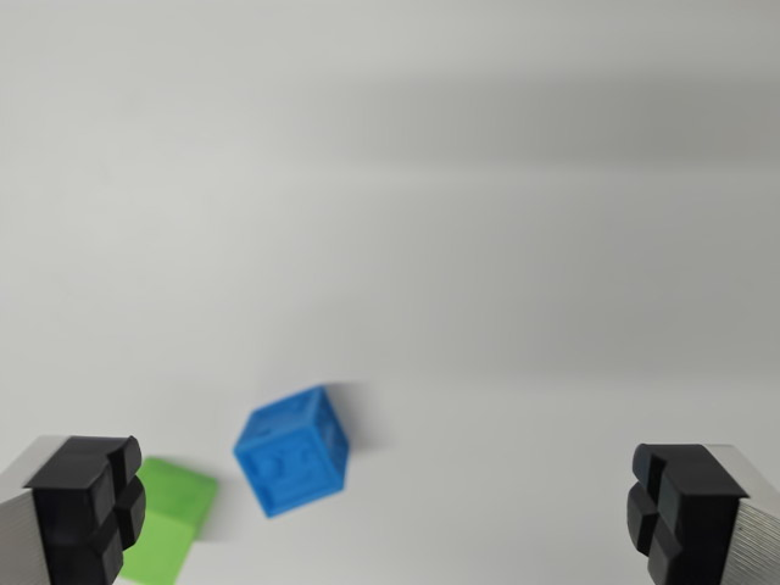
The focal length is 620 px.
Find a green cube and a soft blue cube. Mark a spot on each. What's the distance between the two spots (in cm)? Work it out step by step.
Green cube: at (179, 494), depth ≈ 42.0 cm
Soft blue cube: at (290, 450), depth ≈ 38.5 cm
Offset in the image plane ≈ 9.0 cm
Depth offset = 42.0 − 38.5 = 3.5 cm
Straight-line distance = √(offset in the image plane² + depth offset²) = √(9.0² + 3.5²) = 9.7 cm
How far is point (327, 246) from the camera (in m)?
0.41
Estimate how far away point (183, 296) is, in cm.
41.2
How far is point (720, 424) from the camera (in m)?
0.44
